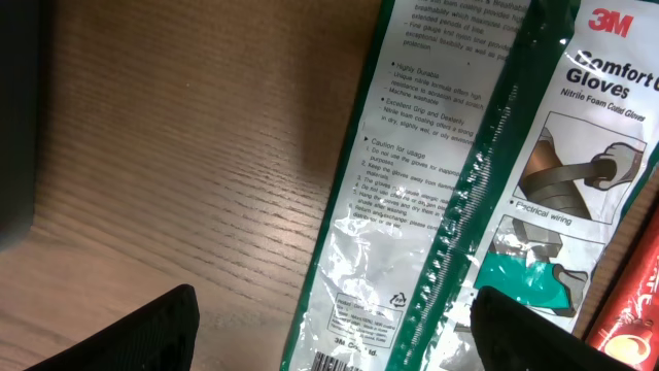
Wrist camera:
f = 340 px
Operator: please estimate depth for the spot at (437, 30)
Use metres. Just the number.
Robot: 0.134
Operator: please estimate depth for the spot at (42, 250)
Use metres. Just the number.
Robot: 0.190
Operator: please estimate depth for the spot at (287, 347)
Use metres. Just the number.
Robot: 0.180
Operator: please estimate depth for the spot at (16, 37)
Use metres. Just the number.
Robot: 0.148
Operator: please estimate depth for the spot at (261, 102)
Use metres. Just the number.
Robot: 0.159
